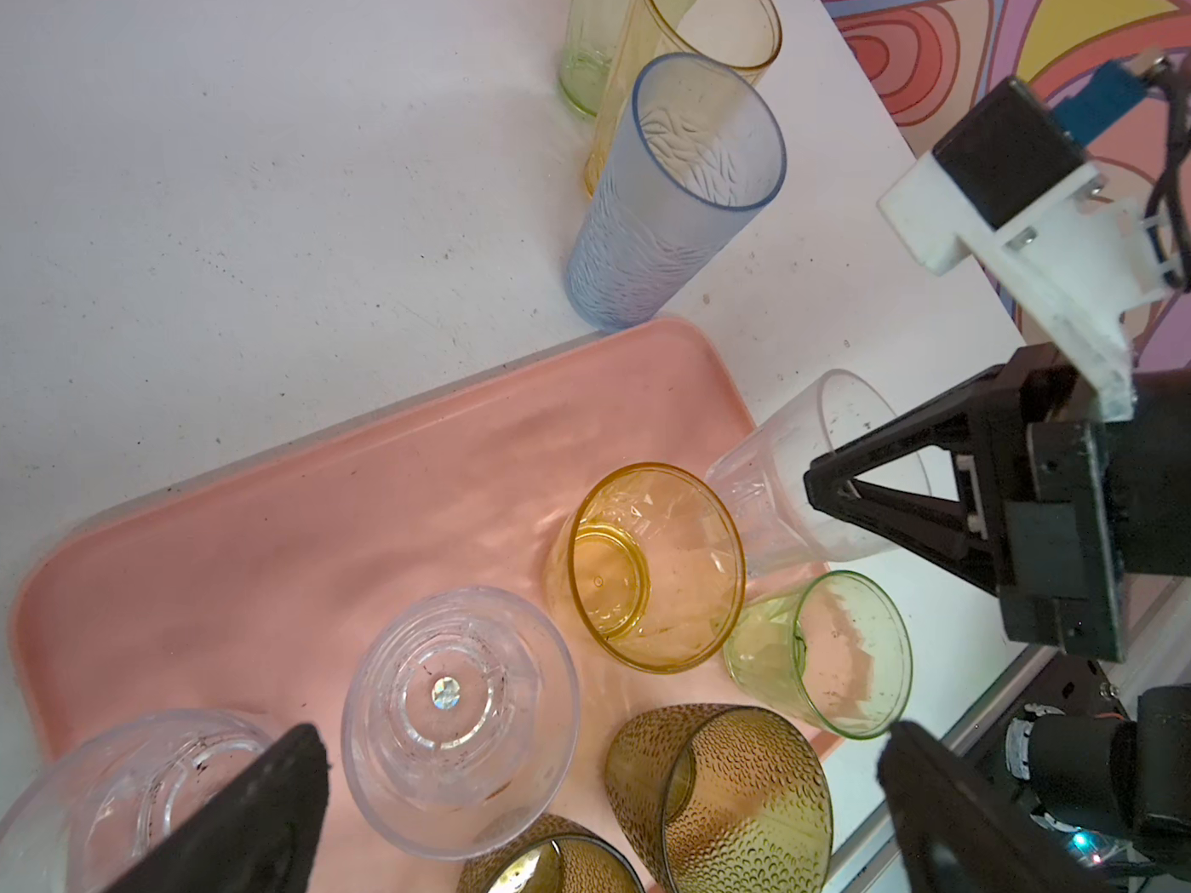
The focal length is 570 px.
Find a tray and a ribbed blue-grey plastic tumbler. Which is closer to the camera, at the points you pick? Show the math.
Tray: at (220, 601), depth ≈ 26.2 cm
Ribbed blue-grey plastic tumbler: at (697, 154), depth ≈ 32.0 cm
Depths: 26.2 < 32.0
Closer: tray
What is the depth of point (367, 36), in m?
0.388
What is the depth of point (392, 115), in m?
0.376
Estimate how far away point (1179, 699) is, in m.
0.306
